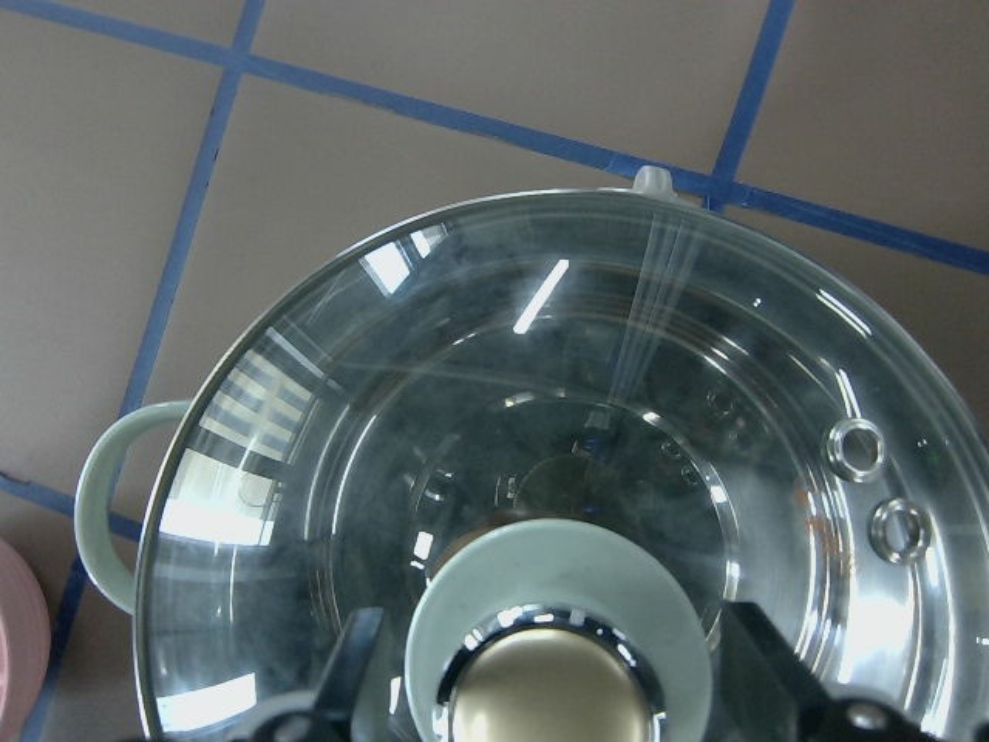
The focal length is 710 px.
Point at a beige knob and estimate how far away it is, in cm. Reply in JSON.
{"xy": [544, 684], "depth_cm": 13.8}
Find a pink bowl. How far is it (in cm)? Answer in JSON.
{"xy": [25, 633], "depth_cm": 31.7}
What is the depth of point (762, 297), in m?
0.203
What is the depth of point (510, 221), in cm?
20.3
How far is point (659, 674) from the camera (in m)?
0.146
